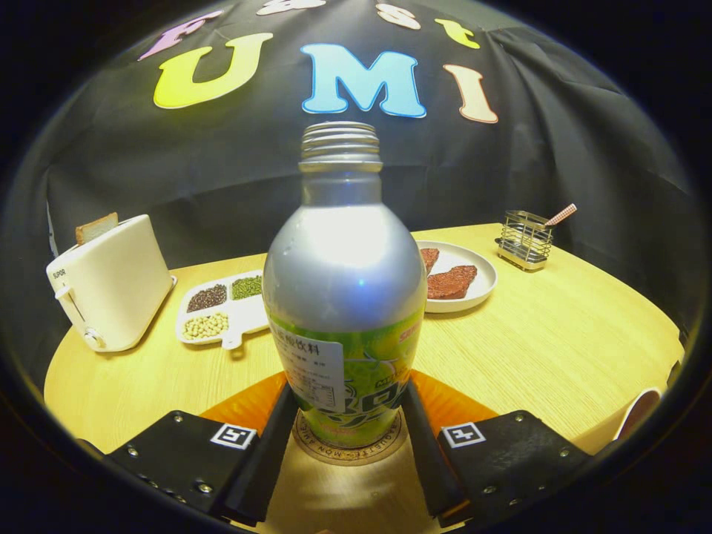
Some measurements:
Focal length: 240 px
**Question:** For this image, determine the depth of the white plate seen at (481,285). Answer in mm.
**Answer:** 305 mm.

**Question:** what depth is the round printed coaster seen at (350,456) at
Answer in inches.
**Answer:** 4.3 in.

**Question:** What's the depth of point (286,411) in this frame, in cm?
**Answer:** 9.7 cm.

